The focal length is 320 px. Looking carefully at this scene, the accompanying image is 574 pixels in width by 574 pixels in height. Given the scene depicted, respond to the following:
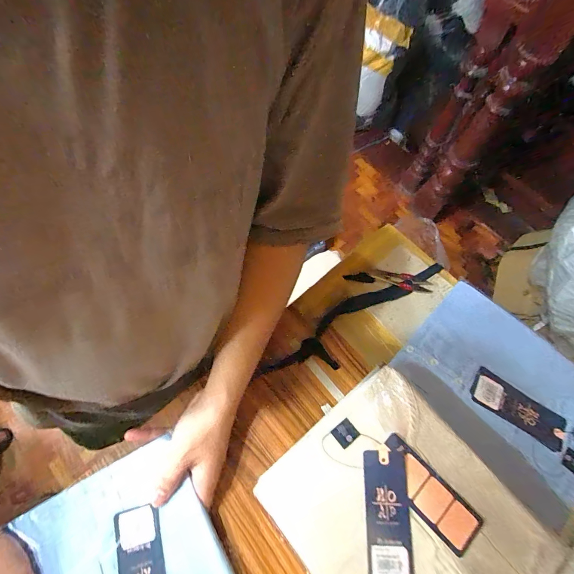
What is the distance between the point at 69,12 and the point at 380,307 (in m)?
0.452

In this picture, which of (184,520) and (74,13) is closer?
(74,13)

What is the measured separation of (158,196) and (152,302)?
10.3 centimetres

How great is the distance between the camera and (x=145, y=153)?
0.172 meters

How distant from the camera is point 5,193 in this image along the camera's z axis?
0.156 m

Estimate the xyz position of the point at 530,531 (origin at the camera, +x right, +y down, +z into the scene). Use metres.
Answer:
(0.252, 0.252, 0.335)

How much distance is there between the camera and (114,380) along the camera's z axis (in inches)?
12.61

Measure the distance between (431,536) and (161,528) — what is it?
11.07 inches

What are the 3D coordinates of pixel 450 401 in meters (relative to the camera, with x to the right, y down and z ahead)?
(0.208, 0.145, 0.413)

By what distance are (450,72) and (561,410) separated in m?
1.367

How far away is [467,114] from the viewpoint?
120.0cm

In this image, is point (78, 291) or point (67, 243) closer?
point (67, 243)

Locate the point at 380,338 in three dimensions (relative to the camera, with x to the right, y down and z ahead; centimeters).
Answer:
(13.6, 7.5, 47.4)

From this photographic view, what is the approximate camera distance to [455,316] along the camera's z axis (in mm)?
467

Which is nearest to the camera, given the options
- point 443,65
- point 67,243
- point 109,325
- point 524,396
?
point 67,243

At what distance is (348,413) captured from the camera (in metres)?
0.380

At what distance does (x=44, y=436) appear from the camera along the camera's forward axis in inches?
43.27

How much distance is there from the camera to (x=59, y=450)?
3.595 ft

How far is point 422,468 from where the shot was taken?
0.348m

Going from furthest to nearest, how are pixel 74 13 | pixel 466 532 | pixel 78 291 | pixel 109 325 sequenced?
1. pixel 466 532
2. pixel 109 325
3. pixel 78 291
4. pixel 74 13

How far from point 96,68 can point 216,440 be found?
0.344 meters

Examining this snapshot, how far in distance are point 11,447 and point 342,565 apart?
127.0cm

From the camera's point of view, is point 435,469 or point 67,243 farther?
point 435,469
